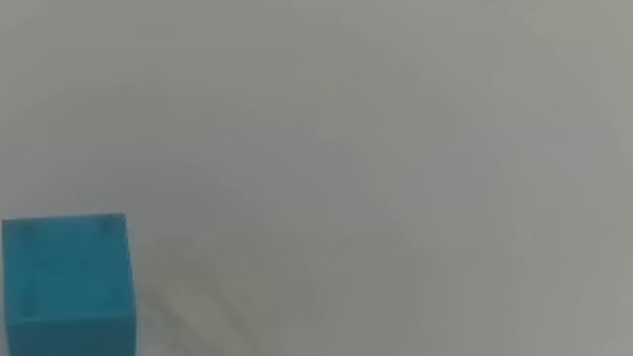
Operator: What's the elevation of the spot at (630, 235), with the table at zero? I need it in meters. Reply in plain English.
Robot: Its height is 0.000 meters.
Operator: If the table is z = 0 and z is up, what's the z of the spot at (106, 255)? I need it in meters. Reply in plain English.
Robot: Its height is 0.040 meters.
